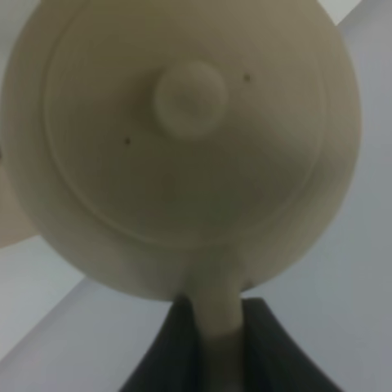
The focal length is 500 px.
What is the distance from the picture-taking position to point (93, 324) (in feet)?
1.811

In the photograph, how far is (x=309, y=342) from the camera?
1.618ft

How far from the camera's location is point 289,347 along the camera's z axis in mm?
93

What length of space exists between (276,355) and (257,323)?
0.013 meters

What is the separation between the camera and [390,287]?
454 millimetres

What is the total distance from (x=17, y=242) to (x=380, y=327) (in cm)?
32.4

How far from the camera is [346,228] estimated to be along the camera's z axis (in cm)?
47.7

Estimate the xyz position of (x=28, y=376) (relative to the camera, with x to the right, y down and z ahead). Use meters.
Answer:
(-0.190, 0.204, 0.571)

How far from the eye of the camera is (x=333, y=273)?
0.479 meters

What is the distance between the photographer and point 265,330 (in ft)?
0.321

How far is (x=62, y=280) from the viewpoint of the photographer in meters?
0.478

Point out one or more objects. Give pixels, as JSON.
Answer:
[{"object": "brown teapot", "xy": [182, 147]}]

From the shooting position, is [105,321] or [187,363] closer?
[187,363]

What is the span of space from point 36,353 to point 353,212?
0.381 meters

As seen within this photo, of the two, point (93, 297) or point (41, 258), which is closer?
point (41, 258)

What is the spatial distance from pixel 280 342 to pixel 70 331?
19.95 inches

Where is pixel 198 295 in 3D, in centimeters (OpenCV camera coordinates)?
(0.1, 2.2, 11.2)

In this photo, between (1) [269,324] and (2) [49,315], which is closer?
(1) [269,324]
